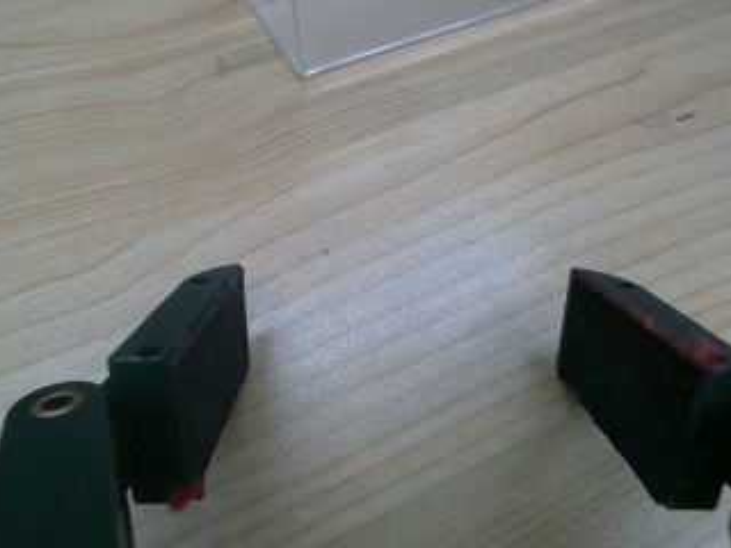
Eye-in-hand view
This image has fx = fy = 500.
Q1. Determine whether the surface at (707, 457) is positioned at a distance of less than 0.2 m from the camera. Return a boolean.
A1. True

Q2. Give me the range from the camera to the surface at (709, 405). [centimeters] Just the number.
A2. 8.0

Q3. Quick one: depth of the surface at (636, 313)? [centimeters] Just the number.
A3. 9.6

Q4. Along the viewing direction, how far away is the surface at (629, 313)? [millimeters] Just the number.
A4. 97

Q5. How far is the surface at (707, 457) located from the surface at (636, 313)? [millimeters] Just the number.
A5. 27

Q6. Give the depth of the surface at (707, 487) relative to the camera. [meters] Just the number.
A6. 0.085

